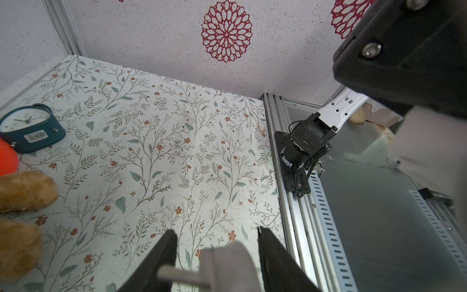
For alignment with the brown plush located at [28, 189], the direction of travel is left.
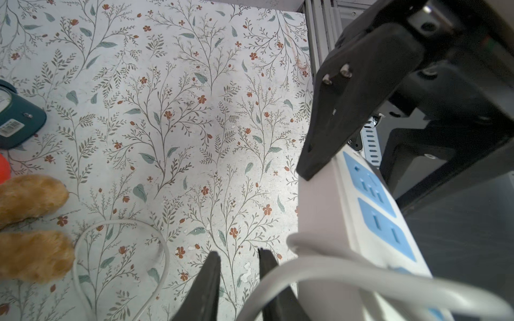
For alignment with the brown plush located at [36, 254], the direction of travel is left.
